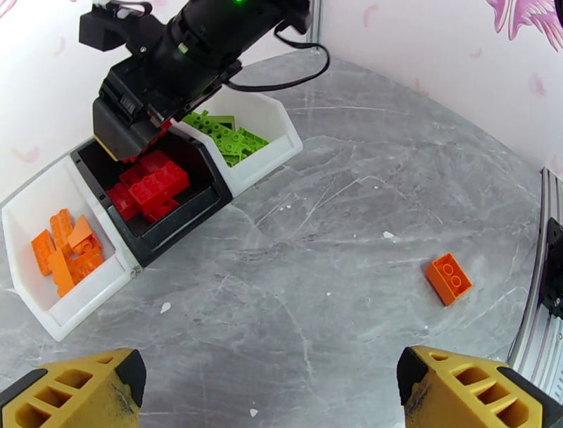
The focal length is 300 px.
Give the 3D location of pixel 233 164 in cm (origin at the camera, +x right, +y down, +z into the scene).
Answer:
(-4.6, -7.0, 34.6)

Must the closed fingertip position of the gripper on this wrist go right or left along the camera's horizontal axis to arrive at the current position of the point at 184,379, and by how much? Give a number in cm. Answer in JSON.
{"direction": "left", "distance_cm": 7.9}

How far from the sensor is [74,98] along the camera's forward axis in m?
0.41

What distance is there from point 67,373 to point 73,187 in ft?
1.08

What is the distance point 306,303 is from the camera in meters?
0.27

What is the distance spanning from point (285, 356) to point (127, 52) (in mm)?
554

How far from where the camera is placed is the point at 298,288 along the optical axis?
0.911ft

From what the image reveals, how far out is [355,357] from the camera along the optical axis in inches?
9.15

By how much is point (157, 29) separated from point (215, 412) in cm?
31.1

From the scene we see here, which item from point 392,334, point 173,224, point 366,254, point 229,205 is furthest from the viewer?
point 229,205

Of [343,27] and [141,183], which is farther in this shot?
[343,27]

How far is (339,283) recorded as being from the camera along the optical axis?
0.28 metres

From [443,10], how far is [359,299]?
0.66 meters

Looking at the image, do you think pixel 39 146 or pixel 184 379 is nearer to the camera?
pixel 184 379

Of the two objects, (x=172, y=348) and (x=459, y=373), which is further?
(x=172, y=348)

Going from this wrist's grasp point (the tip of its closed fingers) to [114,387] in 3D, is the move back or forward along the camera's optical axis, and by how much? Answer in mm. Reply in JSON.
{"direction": "back", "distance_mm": 23}

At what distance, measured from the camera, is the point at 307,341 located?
244 millimetres

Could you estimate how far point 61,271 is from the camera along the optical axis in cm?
22.7

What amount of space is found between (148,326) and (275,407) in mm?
139

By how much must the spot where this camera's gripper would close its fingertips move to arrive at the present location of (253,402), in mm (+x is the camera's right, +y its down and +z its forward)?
(-18, 100, 119)

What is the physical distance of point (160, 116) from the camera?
18.4 cm

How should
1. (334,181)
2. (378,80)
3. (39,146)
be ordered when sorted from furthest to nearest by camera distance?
(378,80)
(39,146)
(334,181)

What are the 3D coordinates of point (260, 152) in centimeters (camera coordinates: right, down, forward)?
(-1.5, -8.1, 33.5)

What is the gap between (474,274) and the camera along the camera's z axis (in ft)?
0.91

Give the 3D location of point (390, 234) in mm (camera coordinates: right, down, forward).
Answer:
(134, 14, 316)

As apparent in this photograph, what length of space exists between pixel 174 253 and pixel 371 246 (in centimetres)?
21.2

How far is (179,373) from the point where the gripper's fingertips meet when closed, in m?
0.18
